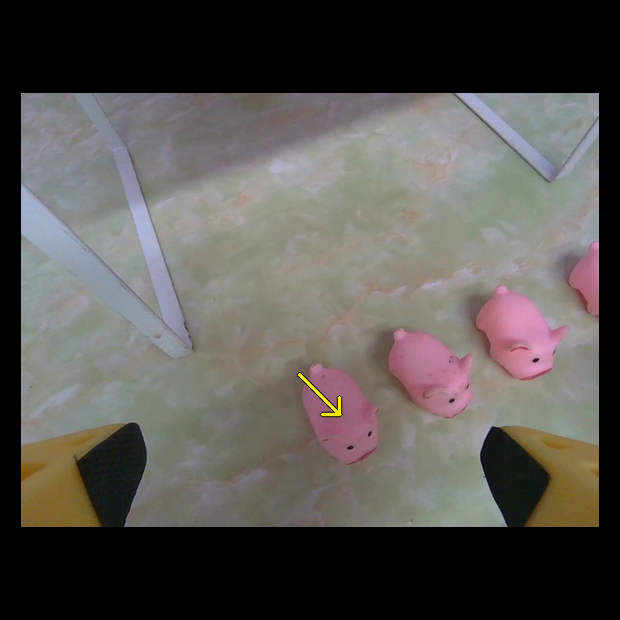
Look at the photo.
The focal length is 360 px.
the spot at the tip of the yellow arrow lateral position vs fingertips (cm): right: 1.2
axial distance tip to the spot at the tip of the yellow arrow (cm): 5.3
